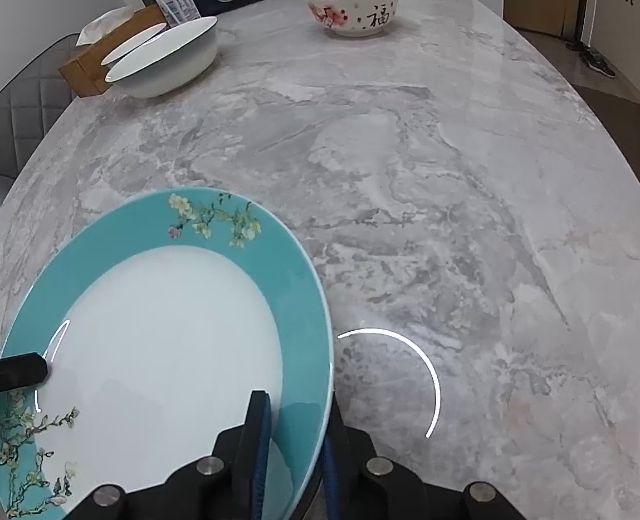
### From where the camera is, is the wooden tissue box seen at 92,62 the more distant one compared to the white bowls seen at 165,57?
yes

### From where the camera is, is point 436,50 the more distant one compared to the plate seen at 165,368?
yes

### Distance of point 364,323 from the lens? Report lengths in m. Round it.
roughly 0.17 metres

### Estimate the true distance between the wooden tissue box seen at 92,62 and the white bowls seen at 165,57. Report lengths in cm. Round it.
roughly 29 centimetres

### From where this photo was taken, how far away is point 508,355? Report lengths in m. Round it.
roughly 0.15 metres

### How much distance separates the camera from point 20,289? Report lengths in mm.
roughly 250 millimetres

